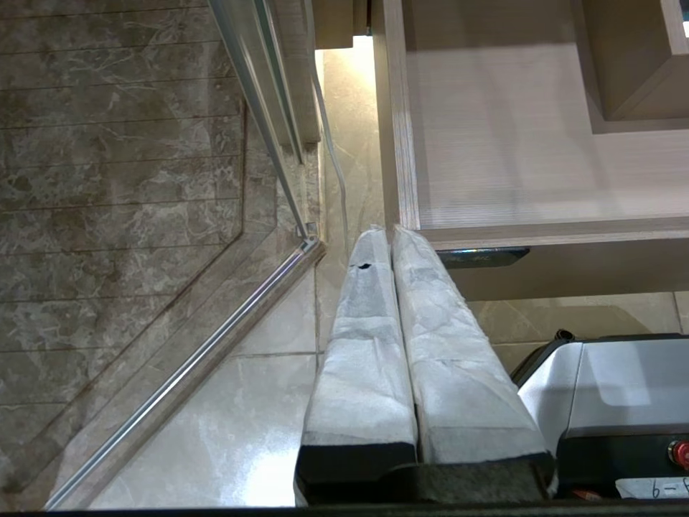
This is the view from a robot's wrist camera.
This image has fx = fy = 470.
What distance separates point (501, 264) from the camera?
31.7 centimetres or so.
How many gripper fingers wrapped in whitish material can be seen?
Two
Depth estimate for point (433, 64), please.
The depth is 54.5 centimetres.
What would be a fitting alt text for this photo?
A gripper with wrapped fingers points down at a tiled floor beside a glass shower enclosure and a wooden cabinet.
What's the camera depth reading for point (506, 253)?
Looks like 30.0 centimetres.
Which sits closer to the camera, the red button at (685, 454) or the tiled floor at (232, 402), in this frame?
The red button.
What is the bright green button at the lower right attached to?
The button is red, not green; it's on a grey and black machine.
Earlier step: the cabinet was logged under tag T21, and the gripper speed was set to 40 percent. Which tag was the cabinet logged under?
T21
